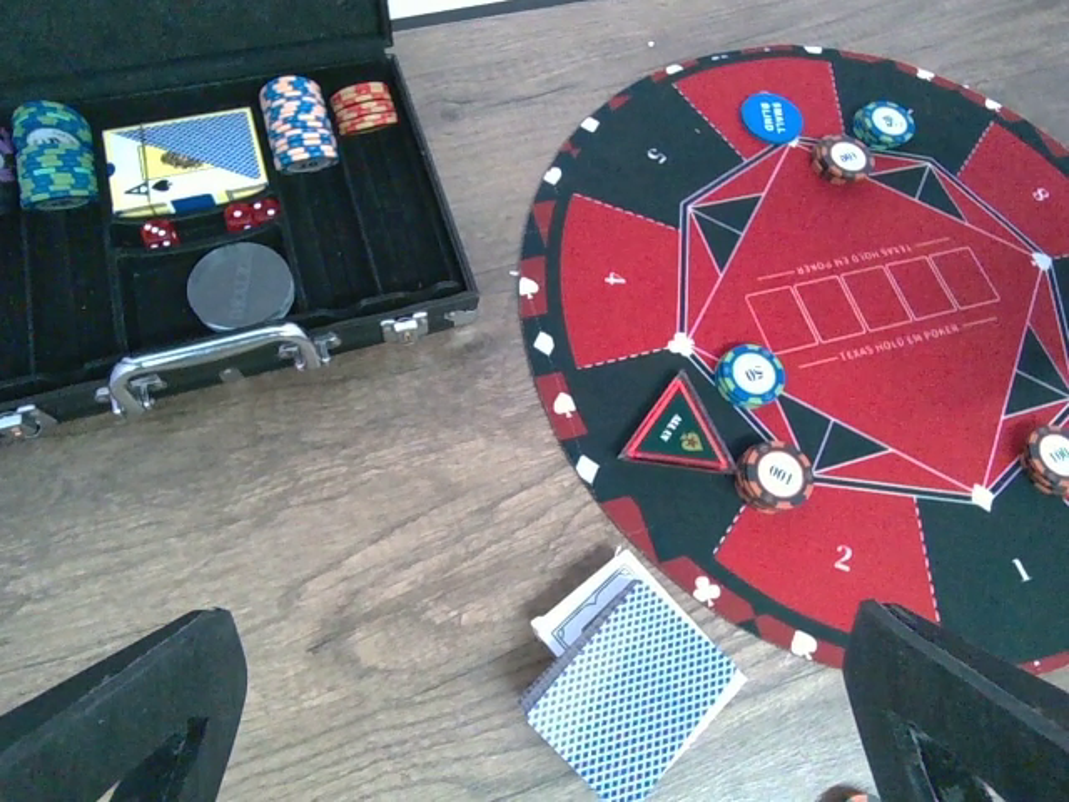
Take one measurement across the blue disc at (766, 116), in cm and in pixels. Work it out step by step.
Actual span ~ 5.0 cm
Edge pixels: (741, 108), (802, 129)
Apparent span = sqrt((802 - 741)**2 + (129 - 108)**2) = 65 px
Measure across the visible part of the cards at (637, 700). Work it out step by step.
Actual span ~ 8.9 cm
Edge pixels: (551, 609), (684, 750)
Apparent span = sqrt((684 - 551)**2 + (750 - 609)**2) = 194 px
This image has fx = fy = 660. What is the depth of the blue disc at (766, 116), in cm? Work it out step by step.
Depth = focal length * actual span / apparent span = 660 * 5.0 / 65 = 50.8 cm
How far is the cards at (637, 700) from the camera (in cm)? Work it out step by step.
Depth = focal length * actual span / apparent span = 660 * 8.9 / 194 = 30.3 cm
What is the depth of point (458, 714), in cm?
32.9
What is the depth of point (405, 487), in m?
0.37
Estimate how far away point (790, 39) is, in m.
0.54
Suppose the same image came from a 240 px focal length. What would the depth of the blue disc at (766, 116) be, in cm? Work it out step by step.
Depth = focal length * actual span / apparent span = 240 * 5.0 / 65 = 18.5 cm
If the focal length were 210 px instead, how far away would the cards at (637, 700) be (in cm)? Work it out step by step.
Depth = focal length * actual span / apparent span = 210 * 8.9 / 194 = 9.6 cm
